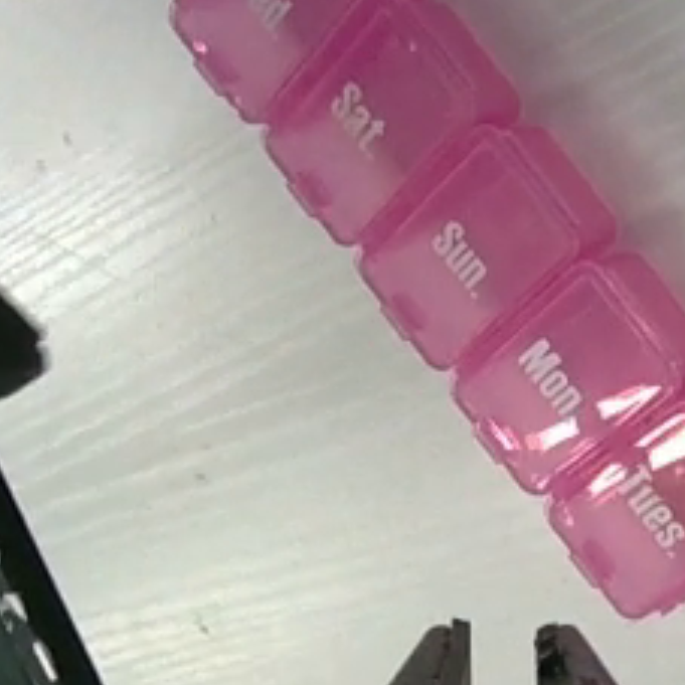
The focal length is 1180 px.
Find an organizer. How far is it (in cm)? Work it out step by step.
Pixel: (589, 387)
Endpoints: (388, 318), (579, 170)
Size in the image = sqrt((579 - 388)^2 + (318 - 170)^2) = 242 px
Physical size: about 4.3 cm
Distance = focal length * physical size / size in the image = 1180 * 4.3 / 242 = 21.0 cm
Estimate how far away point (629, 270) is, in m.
0.20
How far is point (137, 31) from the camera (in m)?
0.24
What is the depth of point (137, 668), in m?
0.31
